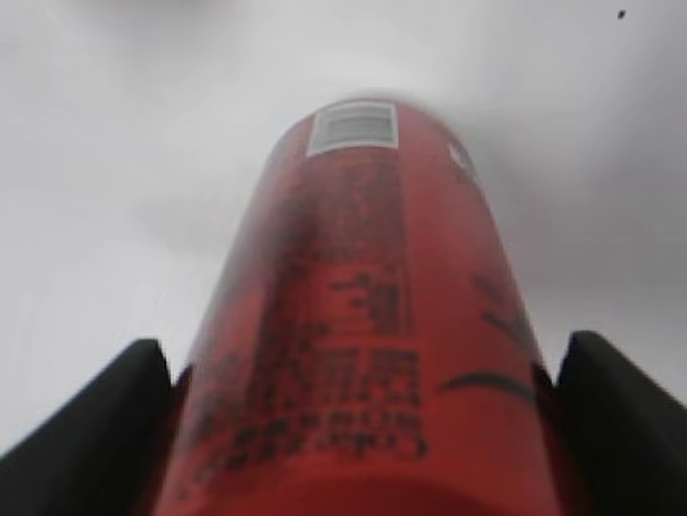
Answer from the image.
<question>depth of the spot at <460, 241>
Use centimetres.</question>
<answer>12.6</answer>
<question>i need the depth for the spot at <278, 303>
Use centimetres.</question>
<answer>10.6</answer>
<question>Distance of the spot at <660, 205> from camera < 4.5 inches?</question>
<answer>no</answer>
